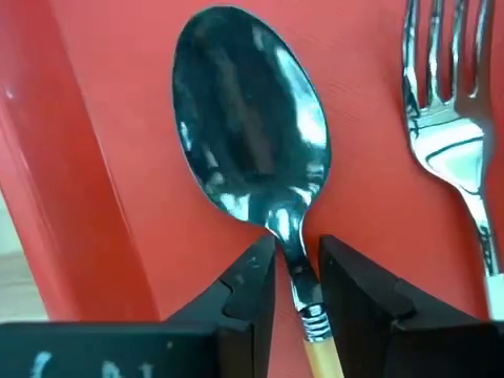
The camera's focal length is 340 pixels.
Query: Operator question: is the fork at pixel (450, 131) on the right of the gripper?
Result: yep
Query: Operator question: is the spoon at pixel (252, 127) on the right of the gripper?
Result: nope
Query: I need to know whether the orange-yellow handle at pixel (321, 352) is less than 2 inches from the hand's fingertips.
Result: yep
